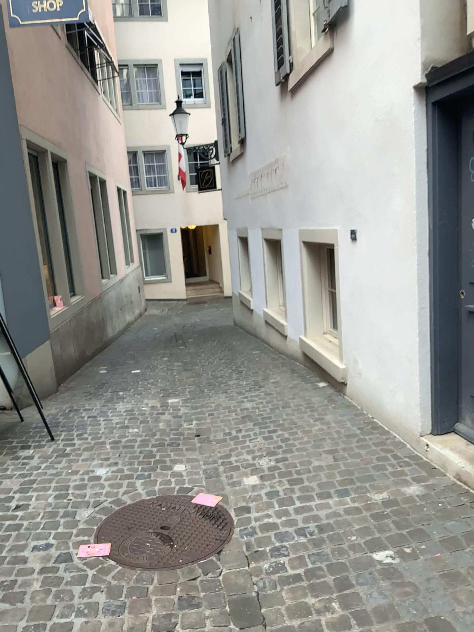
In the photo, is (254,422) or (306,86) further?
(306,86)

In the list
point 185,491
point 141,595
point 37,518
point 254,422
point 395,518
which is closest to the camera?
point 141,595

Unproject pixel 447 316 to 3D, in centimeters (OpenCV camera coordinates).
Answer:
(124, 4, 312)

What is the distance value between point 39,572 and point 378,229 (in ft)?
9.19

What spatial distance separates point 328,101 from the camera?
4.34m

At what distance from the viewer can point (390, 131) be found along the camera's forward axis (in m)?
3.22

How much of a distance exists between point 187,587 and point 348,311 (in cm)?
264

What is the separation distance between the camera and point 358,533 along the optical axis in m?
2.53

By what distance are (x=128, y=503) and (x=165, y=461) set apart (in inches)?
22.8

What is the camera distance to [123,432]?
4.12 m

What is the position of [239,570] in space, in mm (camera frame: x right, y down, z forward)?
(16, 1164, 2357)

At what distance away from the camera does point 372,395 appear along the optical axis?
3.94 metres

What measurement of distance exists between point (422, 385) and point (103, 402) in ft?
9.68

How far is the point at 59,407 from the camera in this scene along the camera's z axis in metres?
4.78

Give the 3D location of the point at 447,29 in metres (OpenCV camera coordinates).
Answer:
(1.11, -1.47, 2.79)

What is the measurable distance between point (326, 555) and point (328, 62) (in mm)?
3630

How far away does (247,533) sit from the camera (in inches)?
104

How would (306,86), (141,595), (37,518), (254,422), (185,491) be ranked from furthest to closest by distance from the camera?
(306,86) > (254,422) > (185,491) > (37,518) > (141,595)

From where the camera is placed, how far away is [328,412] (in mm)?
4188

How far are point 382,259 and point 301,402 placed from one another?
157cm

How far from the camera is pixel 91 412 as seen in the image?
462 centimetres

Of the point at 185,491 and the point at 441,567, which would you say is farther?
the point at 185,491

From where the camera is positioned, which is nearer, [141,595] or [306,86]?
[141,595]
